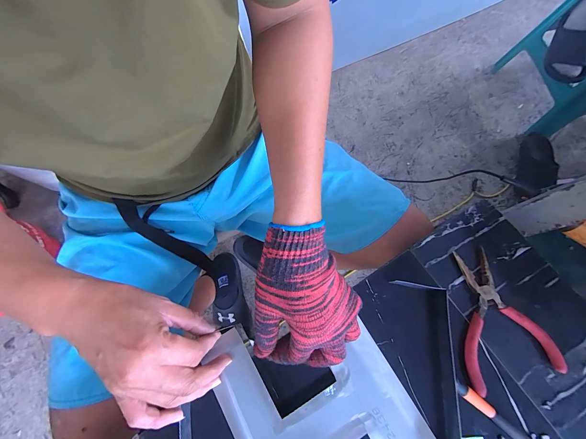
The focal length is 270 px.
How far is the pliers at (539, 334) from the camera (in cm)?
29.9
